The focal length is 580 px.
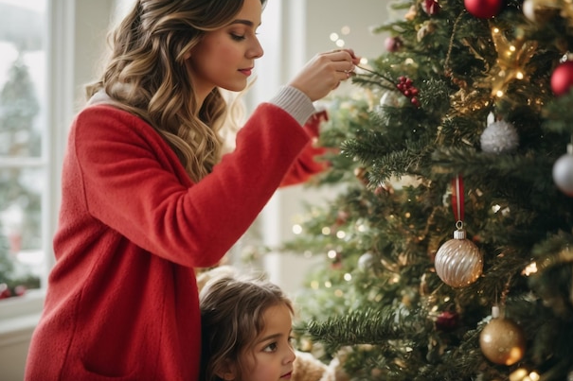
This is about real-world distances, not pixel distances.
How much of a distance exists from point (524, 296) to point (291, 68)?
184 cm

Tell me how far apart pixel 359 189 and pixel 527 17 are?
68 centimetres

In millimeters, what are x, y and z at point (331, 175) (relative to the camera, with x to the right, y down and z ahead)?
(142, -47, 1822)

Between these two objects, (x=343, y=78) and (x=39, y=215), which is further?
(x=39, y=215)

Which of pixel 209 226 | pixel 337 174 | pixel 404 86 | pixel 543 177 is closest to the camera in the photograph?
pixel 543 177

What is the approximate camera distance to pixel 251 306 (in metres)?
1.27

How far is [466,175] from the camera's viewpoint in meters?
0.80

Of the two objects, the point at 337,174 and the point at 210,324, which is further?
the point at 337,174

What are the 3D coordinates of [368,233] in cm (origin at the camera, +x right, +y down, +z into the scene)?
(20, 10, 142)

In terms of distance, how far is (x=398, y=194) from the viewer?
1.29 metres

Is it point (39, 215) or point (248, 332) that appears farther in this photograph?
point (39, 215)

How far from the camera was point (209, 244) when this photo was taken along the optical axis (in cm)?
94

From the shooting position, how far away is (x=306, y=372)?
4.76 feet

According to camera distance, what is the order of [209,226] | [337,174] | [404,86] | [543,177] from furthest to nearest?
[337,174]
[404,86]
[209,226]
[543,177]

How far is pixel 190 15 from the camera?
3.61 feet

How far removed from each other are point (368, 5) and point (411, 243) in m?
1.61

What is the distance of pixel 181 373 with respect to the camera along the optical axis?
106cm

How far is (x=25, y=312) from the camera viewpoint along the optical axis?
1.95m

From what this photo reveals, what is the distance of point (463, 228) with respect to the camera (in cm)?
106

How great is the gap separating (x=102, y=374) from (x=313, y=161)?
820 millimetres

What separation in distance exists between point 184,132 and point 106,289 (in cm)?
34

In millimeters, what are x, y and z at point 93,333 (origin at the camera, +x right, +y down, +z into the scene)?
(-344, 255, 1040)

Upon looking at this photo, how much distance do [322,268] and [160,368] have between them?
4.17 ft
